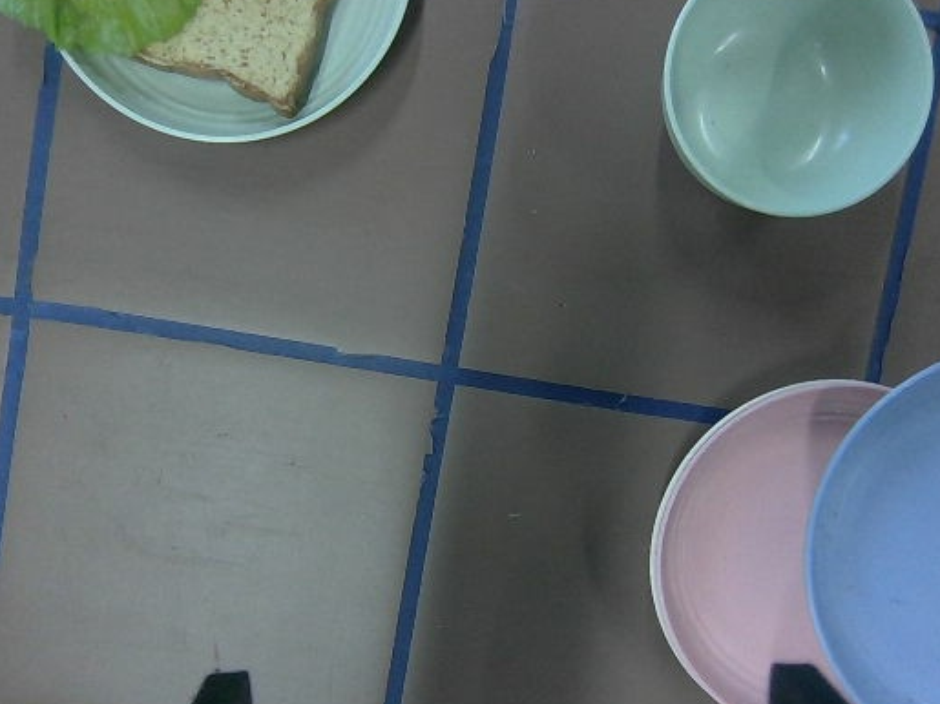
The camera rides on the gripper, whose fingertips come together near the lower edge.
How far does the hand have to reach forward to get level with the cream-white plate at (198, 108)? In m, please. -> 0.322 m
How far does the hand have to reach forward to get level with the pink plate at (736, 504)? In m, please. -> 0.321 m
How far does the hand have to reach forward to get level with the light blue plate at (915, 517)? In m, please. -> 0.302 m
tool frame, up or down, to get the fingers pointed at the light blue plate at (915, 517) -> down
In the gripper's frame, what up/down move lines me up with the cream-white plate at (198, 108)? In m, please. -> 0.173 m up
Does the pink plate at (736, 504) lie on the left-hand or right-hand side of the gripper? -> right
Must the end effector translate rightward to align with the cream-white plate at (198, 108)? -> no
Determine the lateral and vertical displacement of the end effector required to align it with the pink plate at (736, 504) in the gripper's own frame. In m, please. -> 0.155 m right and 0.047 m down
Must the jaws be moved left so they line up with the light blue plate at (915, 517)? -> no
